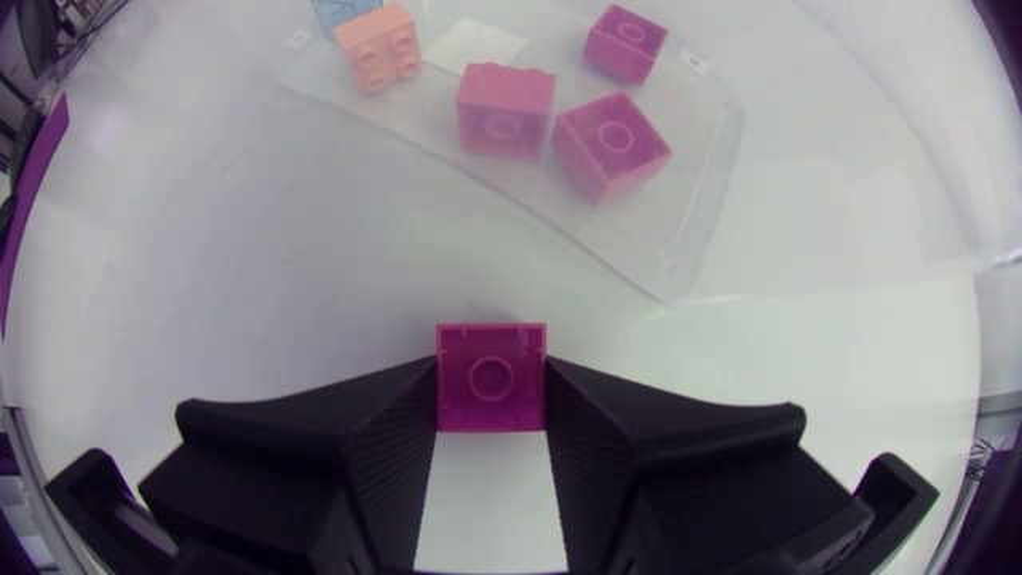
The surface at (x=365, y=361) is 0 cm above the tabletop.
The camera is 13 cm above the tabletop.
